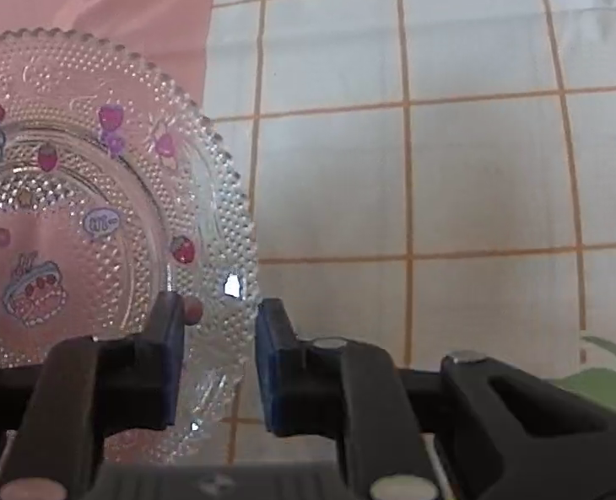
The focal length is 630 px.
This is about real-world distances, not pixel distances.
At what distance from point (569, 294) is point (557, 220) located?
2.1 cm

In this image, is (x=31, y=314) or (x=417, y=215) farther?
(x=417, y=215)

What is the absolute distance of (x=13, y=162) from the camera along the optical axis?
161mm

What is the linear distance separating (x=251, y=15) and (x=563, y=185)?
0.122m

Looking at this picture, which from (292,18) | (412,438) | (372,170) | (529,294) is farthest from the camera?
(292,18)

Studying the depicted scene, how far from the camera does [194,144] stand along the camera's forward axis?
157 millimetres

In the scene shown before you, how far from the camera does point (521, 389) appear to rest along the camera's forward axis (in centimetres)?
8.2

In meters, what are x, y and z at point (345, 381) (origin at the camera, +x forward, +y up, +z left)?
(0.087, -0.018, -0.005)

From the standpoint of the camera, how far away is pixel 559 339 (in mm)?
164

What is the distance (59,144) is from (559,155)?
143 millimetres

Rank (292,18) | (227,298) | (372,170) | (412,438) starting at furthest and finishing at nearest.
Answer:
(292,18) > (372,170) > (227,298) > (412,438)

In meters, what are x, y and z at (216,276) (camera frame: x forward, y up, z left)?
(0.151, -0.006, 0.022)

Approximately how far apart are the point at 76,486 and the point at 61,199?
0.392 ft

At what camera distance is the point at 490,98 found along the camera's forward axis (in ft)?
0.607

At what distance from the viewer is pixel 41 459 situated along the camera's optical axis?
0.062m

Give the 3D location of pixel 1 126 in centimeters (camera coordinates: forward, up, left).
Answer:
(16.0, 3.3, 8.5)

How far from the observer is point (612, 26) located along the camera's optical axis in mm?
178

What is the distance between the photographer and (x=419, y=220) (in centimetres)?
18.3

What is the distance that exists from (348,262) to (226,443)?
0.063 m

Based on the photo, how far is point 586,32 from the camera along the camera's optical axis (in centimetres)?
18.1

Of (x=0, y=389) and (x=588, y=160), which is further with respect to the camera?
(x=588, y=160)

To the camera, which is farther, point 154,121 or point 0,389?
point 154,121

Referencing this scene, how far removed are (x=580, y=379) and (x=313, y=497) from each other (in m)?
0.125
